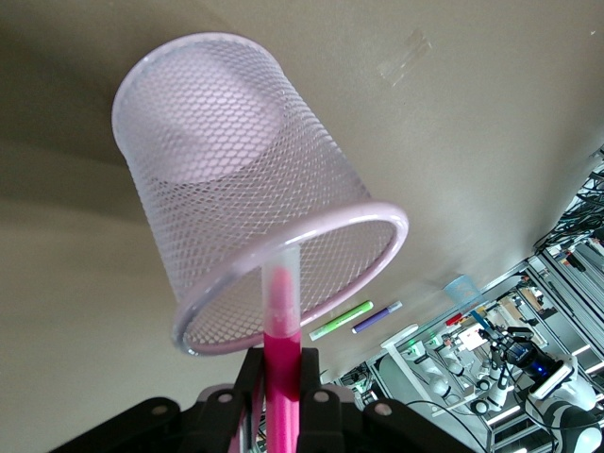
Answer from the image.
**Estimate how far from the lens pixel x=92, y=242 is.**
0.203 meters.

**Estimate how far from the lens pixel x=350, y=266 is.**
0.153 meters.

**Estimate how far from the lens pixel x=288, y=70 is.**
0.172 meters.

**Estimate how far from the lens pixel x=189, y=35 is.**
0.135 meters.

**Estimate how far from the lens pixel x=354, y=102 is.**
0.213 meters.

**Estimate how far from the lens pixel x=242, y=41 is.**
0.142 meters.

